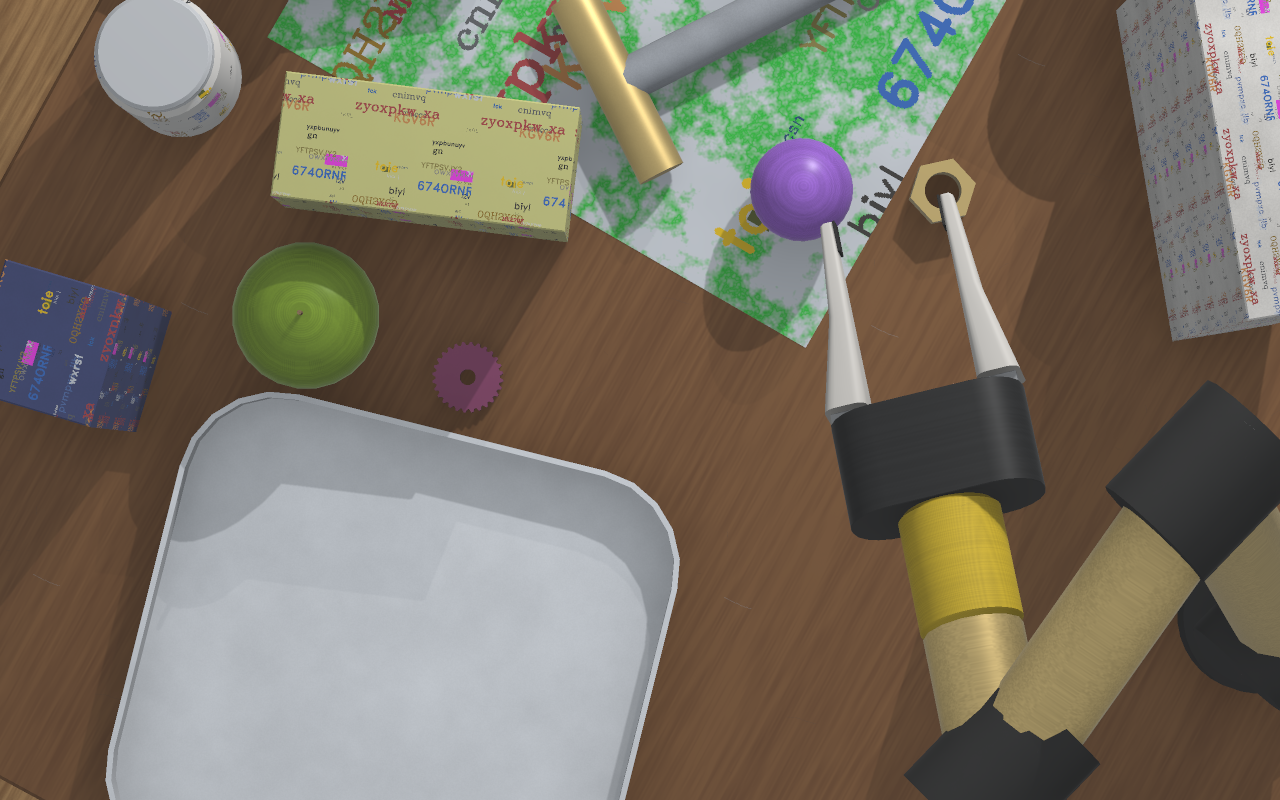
Q1. What's the camera depth reading for the box near (x=76, y=348)? Reply in plain English.
A1. It's 7.2 feet away.

Q2. Work out how far the ball near (x=801, y=188) is from the nut near (x=947, y=170). Reply in plain English.
A2. Looks like 0.3 feet.

Q3. Is the ball near (x=801, y=188) more distant from the camera than 3.5 feet?
A3. yes

Q4. Let me know the depth of the nut near (x=947, y=170). Reply in plain English.
A4. It's about 7.8 feet away.

Q5. How far into the scene is the gear near (x=460, y=364), counting from the camera? Reply in plain English.
A5. Roughly 7.9 feet.

